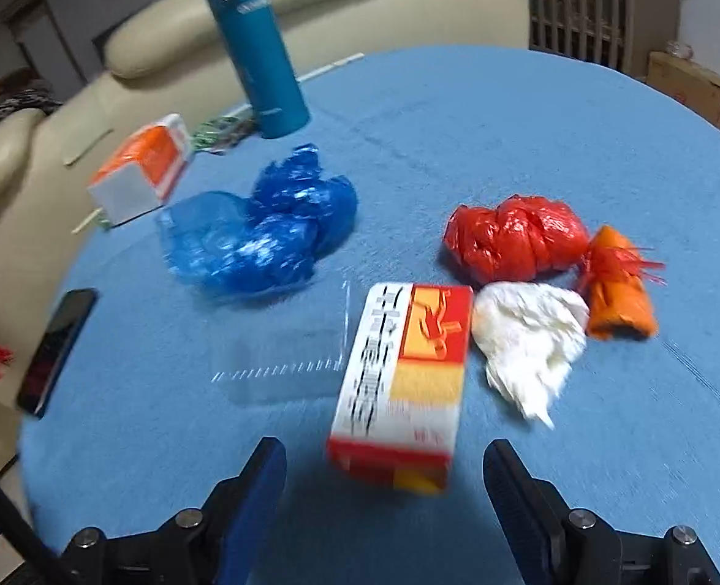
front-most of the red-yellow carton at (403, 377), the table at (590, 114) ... the red-yellow carton
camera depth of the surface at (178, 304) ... 276 mm
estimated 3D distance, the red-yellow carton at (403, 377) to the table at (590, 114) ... 393 mm
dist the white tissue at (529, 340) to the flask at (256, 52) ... 399 mm
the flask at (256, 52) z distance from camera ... 348 mm
